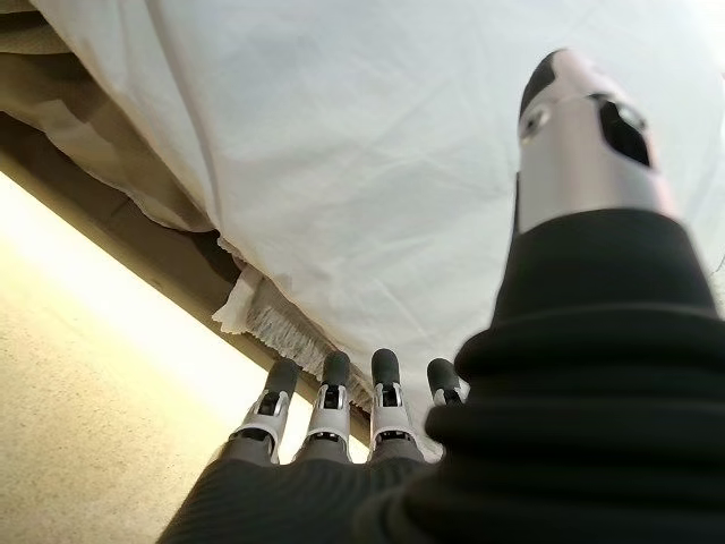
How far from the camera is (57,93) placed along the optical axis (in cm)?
28.0

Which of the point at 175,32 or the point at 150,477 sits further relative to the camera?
the point at 150,477

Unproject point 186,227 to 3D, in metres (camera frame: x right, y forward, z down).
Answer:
(-0.143, 0.296, -0.041)

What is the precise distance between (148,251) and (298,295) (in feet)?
0.54

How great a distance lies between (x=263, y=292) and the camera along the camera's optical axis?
0.957ft

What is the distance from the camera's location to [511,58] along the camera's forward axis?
19.7 centimetres

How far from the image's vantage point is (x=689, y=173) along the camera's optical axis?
223 mm

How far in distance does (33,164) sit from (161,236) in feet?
0.42

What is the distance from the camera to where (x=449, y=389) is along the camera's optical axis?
0.392 feet

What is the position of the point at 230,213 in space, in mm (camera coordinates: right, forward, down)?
(-78, 219, -39)

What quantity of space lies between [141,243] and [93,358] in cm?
19.1

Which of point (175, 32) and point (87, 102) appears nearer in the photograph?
point (175, 32)

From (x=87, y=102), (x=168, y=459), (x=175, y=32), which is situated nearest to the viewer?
(x=175, y=32)

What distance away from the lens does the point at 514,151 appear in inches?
7.94

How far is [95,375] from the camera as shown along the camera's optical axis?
0.40 m

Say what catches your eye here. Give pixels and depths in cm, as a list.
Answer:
- sheet (397, 170): 19.8 cm

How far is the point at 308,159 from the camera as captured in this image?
0.20 metres

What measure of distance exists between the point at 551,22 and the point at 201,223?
275 millimetres
